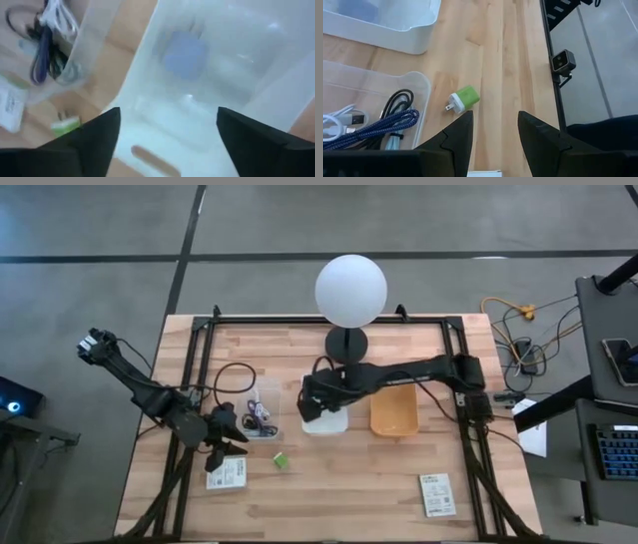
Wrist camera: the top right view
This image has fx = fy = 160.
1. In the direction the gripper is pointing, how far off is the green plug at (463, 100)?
12.7 cm
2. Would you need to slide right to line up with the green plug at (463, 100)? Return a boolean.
False
